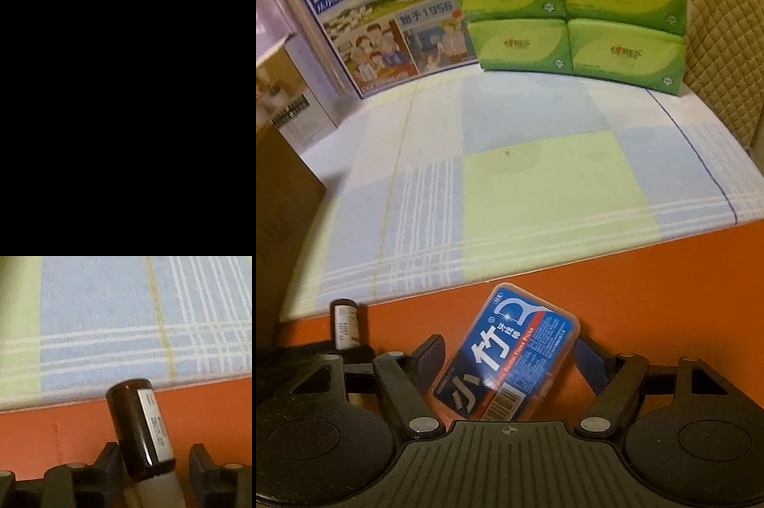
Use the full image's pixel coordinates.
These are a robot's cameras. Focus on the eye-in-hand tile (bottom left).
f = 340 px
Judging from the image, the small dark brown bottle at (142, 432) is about 5cm long.
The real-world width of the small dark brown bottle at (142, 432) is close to 2cm.
